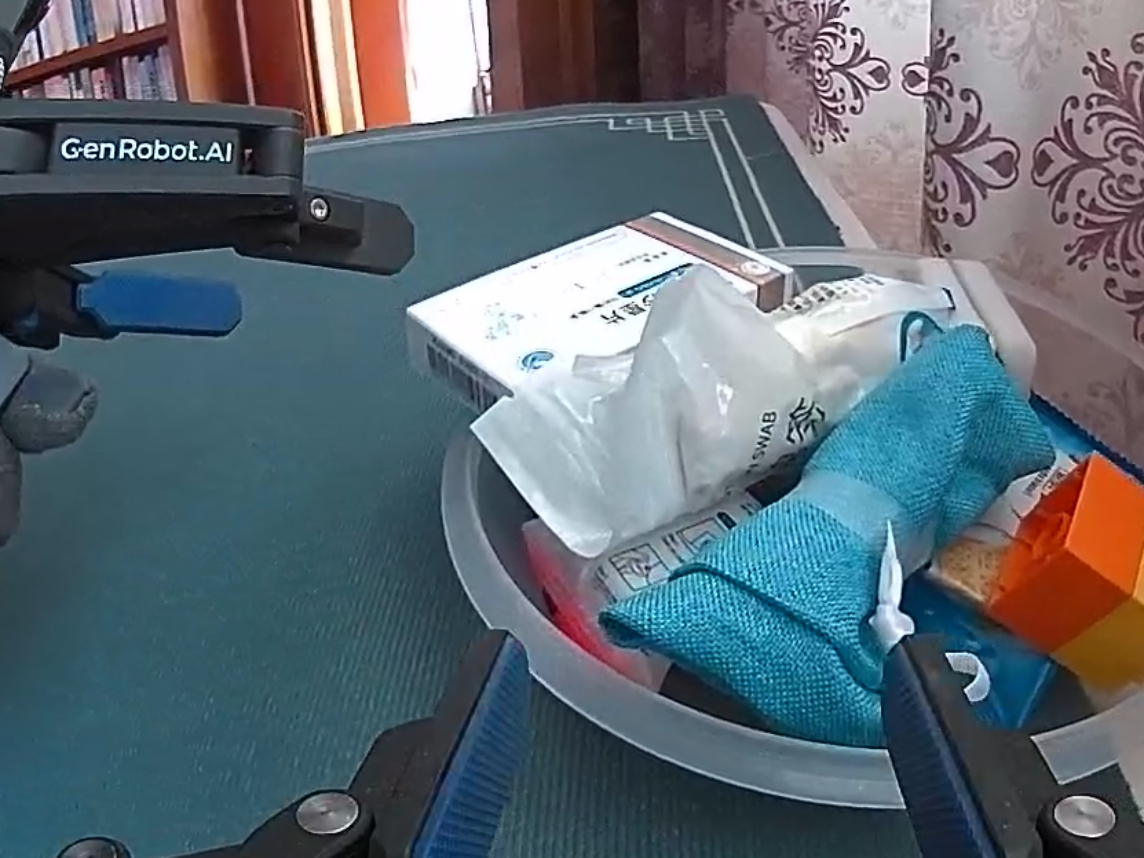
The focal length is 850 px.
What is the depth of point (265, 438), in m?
0.286
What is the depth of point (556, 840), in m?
0.165
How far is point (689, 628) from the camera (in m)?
0.155
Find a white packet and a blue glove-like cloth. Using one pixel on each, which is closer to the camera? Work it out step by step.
White packet: at (610, 448), depth ≈ 19.2 cm
Blue glove-like cloth: at (770, 610), depth ≈ 15.6 cm
Comparison: 15.6 < 19.2
Answer: blue glove-like cloth
